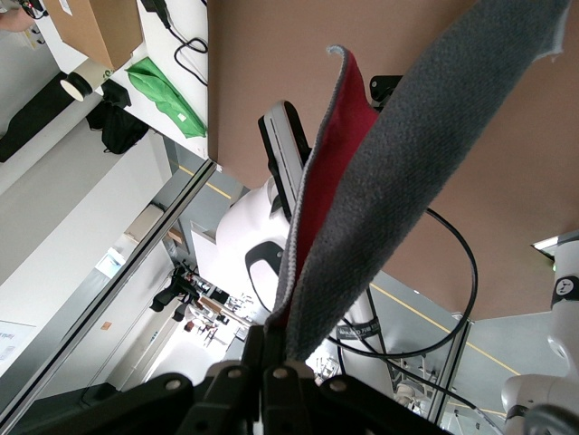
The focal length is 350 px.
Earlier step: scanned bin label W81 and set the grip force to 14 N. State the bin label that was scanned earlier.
The bin label scanned earlier was W81.
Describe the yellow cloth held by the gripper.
The cloth in the gripper isn't yellow; it is grey on one side and red on the other.
Between the spot at <99, 253> and the spot at pixel <407, 180>, what's the distance?
Looks like 3181 millimetres.
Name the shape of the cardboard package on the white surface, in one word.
Box
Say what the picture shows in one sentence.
A black gripper holds up a grey and red piece of fabric above a brown surface, with white robot arms and a room with shiny metal framing around it.
